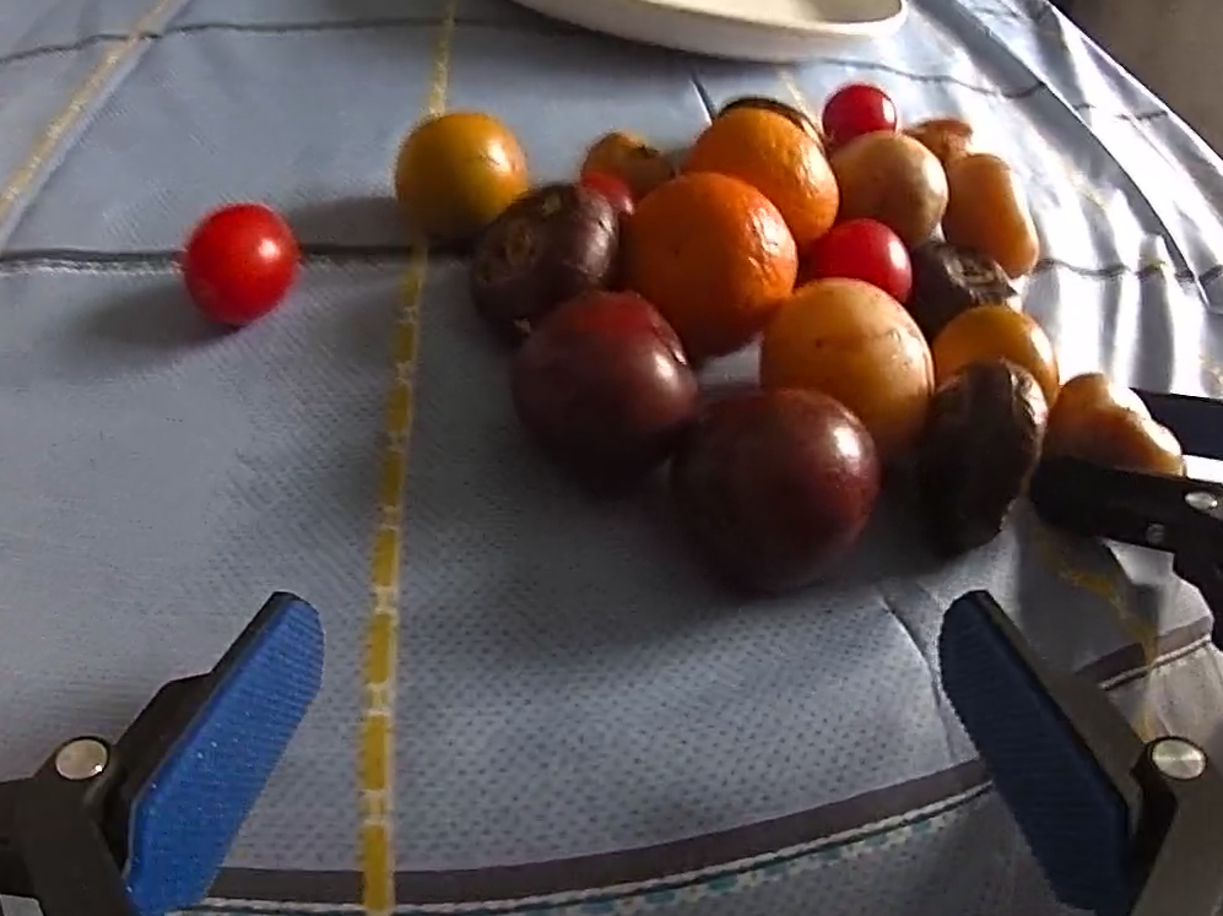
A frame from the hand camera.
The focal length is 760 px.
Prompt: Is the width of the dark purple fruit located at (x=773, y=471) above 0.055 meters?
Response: no

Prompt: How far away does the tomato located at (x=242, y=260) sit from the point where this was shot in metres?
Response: 0.16 meters

